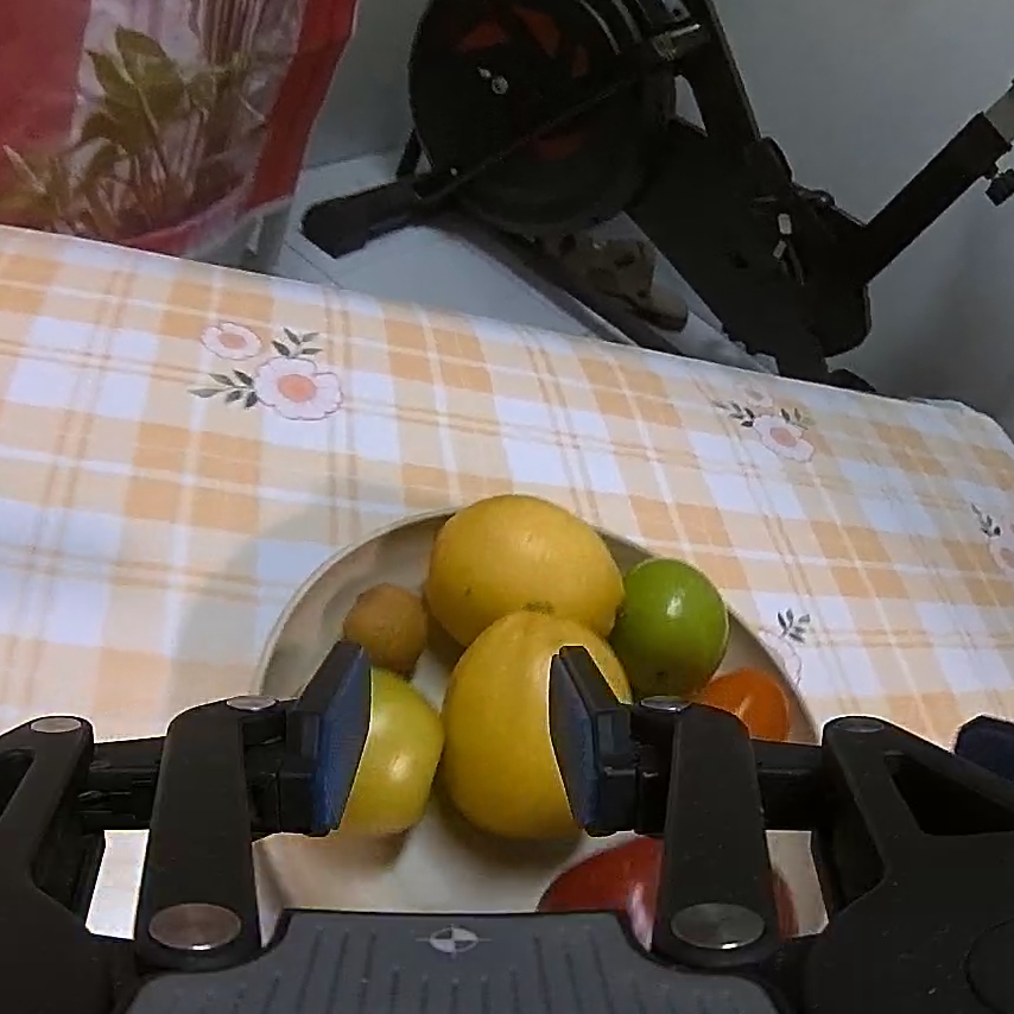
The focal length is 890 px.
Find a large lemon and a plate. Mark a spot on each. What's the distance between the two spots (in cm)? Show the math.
Large lemon: at (496, 762), depth ~ 22.2 cm
Plate: at (457, 869), depth ~ 23.9 cm
Difference across the image ~ 4.2 cm
Depth difference = 23.9 - 22.2 = 1.7 cm
Distance = sqrt(difference across the image**2 + depth difference**2) = sqrt(4.2**2 + 1.7**2) = 4.5 cm
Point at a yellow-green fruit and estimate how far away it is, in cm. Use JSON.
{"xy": [391, 790], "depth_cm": 21.7}
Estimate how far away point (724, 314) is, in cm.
127.9
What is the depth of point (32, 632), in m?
0.251
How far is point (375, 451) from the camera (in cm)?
36.0
